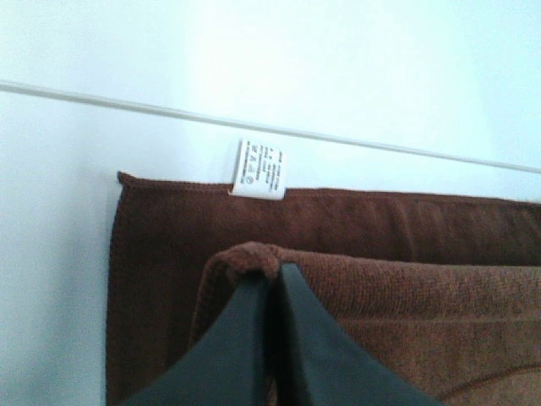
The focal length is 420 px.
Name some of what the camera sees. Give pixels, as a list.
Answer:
- towel [380, 280]

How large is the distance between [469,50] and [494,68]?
28 mm

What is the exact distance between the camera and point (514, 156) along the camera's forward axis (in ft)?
1.093

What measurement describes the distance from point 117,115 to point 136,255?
68 millimetres

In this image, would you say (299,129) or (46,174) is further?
(299,129)

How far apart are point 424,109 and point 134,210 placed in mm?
216

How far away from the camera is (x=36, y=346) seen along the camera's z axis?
0.524 ft

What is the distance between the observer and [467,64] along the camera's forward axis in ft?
1.122

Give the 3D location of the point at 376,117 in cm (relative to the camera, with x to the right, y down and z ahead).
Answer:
(7.1, -4.4, 27.7)

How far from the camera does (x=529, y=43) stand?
39.8 cm

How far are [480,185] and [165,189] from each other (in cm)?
22.8

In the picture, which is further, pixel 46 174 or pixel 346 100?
pixel 346 100

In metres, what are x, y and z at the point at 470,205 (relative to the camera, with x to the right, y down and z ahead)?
(0.140, 0.014, 0.292)

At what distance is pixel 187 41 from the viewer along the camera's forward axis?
0.230 metres

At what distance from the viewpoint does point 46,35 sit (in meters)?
0.197

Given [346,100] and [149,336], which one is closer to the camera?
[149,336]

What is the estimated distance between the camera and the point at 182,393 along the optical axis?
0.061m

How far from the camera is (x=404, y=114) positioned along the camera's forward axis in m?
0.290
